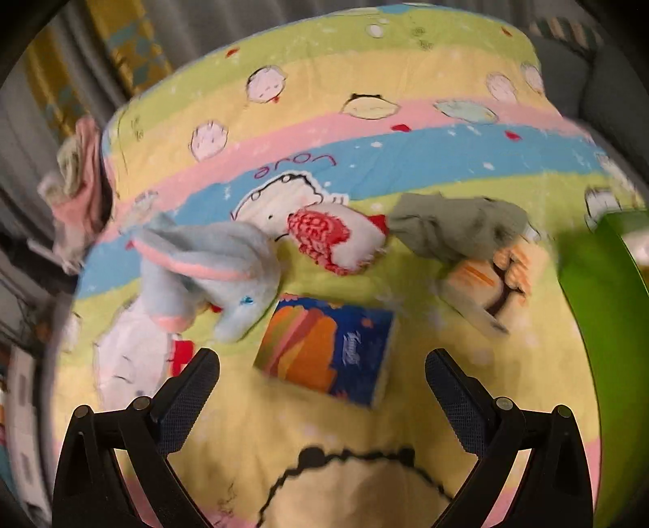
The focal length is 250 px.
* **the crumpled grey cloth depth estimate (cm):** 11
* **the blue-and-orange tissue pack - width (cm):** 5
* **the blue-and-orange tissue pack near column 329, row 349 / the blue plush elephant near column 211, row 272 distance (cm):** 7
